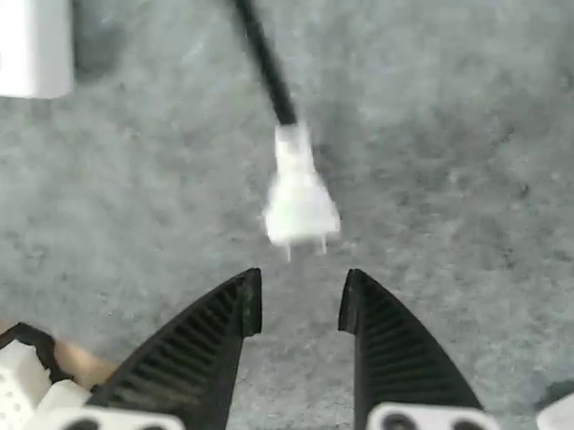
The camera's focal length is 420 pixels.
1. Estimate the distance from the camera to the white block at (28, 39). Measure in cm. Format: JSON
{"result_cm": 11.0}
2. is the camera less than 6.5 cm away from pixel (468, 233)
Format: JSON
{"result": false}
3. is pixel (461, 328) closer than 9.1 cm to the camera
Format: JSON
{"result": false}
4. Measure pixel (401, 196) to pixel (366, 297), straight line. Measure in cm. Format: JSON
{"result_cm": 4.4}
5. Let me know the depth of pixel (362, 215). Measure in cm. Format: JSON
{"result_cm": 14.8}
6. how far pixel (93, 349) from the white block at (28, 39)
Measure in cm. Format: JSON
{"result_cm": 13.1}
